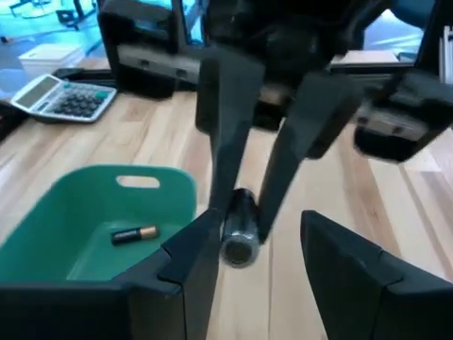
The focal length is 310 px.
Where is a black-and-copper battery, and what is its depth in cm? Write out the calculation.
Location: (144, 232)
Opposite edges: (112, 239), (158, 230)
Apparent span = √((158 - 112)² + (239 - 230)²) = 47 px
Physical span ≈ 4.9 cm
Distance from the camera = focal length × physical span / apparent span = 310 × 4.9 / 47 = 32.3 cm
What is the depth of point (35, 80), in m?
0.578
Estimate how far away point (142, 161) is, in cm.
44.8
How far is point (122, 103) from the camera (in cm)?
58.6
